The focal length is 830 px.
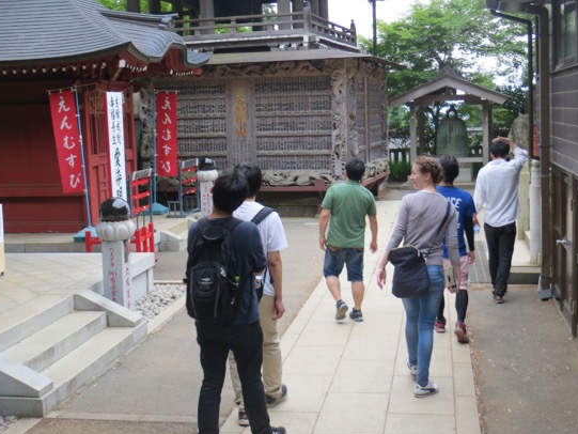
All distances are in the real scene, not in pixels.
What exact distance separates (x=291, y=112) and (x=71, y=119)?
7.27 m

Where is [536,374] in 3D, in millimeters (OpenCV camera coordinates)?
(2184, 1388, 7324)

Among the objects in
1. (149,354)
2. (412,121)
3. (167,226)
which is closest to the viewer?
(149,354)

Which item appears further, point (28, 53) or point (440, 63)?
point (440, 63)

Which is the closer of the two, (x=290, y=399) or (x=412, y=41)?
(x=290, y=399)

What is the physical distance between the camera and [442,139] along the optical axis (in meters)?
24.5

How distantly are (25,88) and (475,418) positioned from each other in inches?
402

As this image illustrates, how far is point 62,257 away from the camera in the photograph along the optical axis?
11.2 m

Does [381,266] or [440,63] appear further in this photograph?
[440,63]

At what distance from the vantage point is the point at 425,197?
667 cm

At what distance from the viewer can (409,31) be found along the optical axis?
96.0 feet

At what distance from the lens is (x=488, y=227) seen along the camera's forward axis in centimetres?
968

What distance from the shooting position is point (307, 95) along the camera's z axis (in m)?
19.0

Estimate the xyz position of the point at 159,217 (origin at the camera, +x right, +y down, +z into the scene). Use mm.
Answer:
(-2595, 11, 16574)

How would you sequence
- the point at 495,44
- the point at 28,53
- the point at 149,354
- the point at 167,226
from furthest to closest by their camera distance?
the point at 495,44 → the point at 167,226 → the point at 28,53 → the point at 149,354

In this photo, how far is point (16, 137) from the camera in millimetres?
13889

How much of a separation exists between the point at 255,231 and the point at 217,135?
570 inches

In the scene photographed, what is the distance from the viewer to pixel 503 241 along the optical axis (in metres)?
9.60

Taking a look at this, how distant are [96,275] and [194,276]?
520 centimetres

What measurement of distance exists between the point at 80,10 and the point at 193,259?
9887 mm

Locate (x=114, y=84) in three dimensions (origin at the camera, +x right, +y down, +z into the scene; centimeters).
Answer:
(-304, -230, 1438)

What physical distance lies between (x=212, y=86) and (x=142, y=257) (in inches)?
365

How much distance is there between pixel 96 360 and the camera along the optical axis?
7560mm
